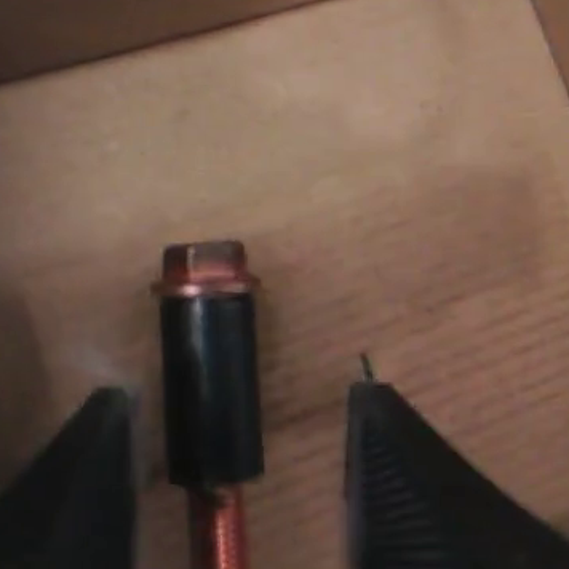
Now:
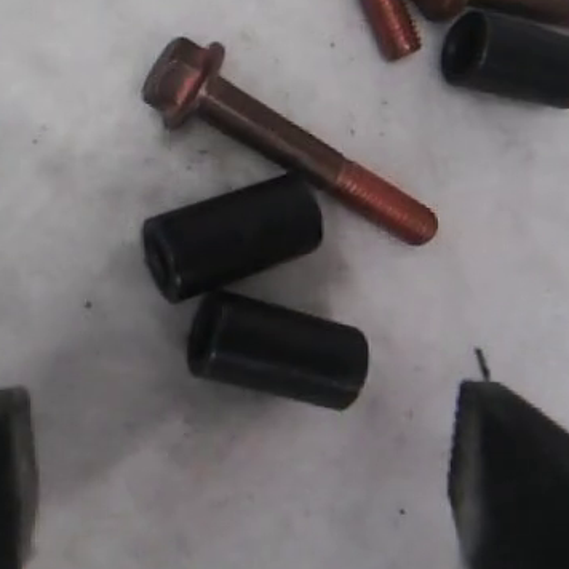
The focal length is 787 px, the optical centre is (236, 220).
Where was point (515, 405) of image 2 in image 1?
on the gripper
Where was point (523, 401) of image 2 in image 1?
on the gripper
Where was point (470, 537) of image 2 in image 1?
on the gripper
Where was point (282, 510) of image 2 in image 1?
out of view
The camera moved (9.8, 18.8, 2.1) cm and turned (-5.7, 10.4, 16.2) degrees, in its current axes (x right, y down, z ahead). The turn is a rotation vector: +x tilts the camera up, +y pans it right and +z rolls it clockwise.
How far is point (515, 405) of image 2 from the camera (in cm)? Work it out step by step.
In image 1: it moves with the camera, so can't triangulate
Depth by eye ≈ 10.6 cm
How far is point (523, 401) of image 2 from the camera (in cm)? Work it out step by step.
In image 1: it moves with the camera, so can't triangulate
Depth by eye ≈ 10.8 cm
